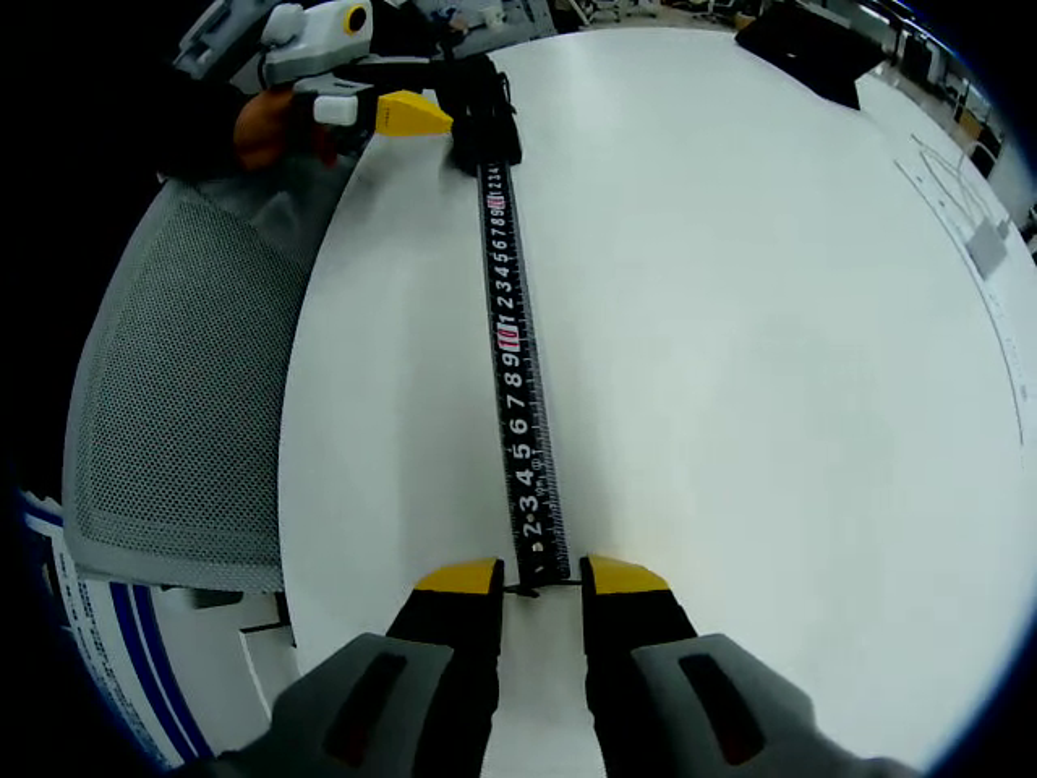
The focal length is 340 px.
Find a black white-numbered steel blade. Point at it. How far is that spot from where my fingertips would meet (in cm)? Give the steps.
Where the fingertips would meet: at (541, 554), depth ≈ 12.5 cm
Black white-numbered steel blade: at (538, 530), depth ≈ 12.2 cm
Forward = object depth - fingertip depth = 12.2 - 12.5 = -0.3 cm
Right of the fingertips ≈ -0.1 cm
Down from the fingertips ≈ -1.2 cm
Distance = sqrt(forward^2 + right^2 + down^2) = sqrt((-0.3)^2 + (-0.1)^2 + (-1.2)^2) = 1.2 cm
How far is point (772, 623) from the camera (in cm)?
9.5
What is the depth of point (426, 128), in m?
0.144
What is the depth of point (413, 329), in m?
0.181
